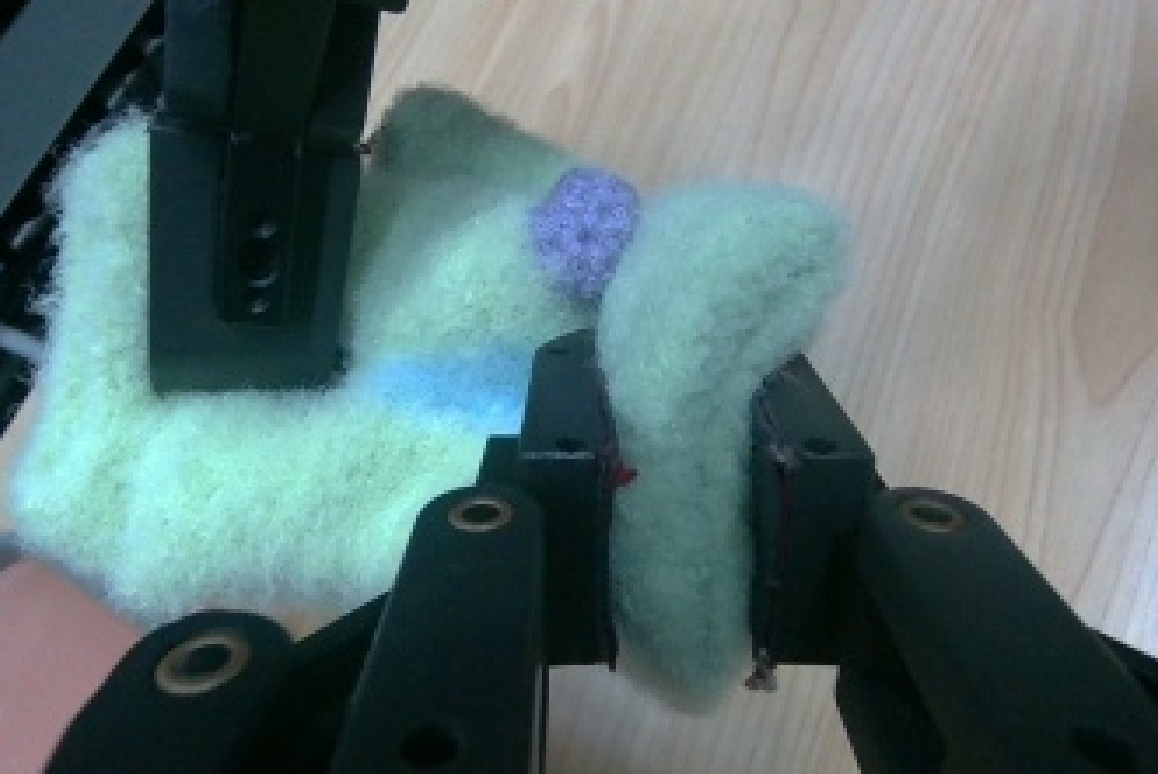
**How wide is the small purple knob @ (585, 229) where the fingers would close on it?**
1.3 centimetres

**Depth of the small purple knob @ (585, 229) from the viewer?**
10.0 centimetres

